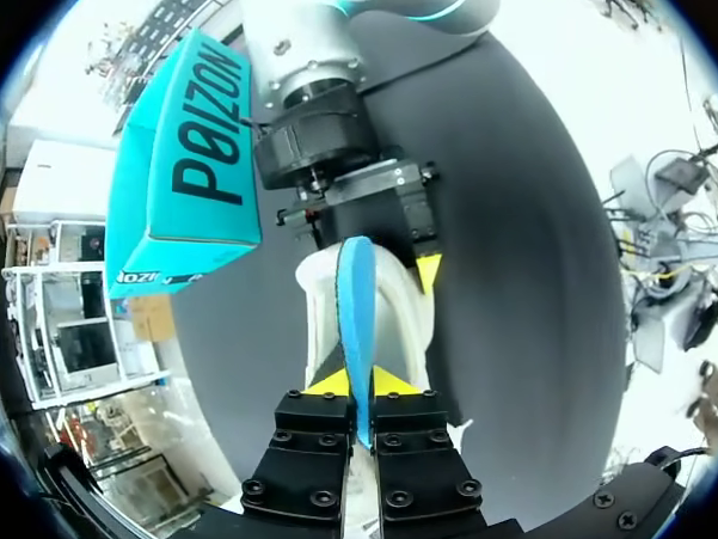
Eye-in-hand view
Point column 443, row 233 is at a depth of 22.5 centimeters.
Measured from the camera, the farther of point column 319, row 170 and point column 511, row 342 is point column 511, row 342.
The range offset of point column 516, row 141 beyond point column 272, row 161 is 6.3 centimeters.
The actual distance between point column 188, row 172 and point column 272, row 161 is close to 16.5 centimeters.
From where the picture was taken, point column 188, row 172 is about 21.3 centimeters away.
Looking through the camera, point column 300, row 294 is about 28.6 centimeters away.
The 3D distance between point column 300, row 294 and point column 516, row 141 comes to 29.0 centimeters.
